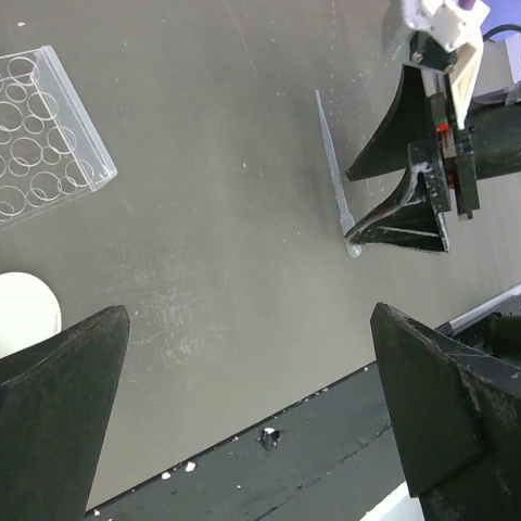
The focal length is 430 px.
[request] Which side should I shove the white round cup from, right or left, so it slides out of the frame across the closer side edge?
[reply] Right
[request] If the camera pans left, will the white round cup drift toward the middle of the frame?
[reply] Yes
